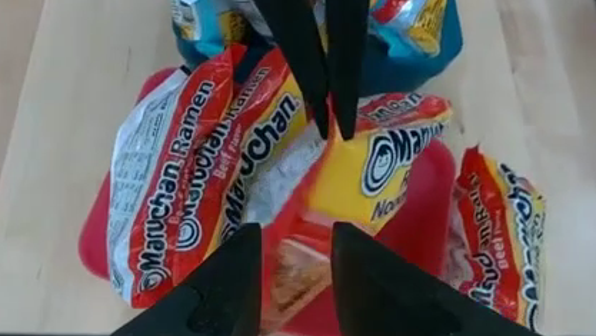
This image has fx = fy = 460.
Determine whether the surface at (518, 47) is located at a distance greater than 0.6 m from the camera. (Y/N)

N.

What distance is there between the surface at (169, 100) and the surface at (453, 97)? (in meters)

0.237 m.

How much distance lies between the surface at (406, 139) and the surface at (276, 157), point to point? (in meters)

0.063 m.

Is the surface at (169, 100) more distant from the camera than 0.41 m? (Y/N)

N.

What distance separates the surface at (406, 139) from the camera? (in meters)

0.207 m.

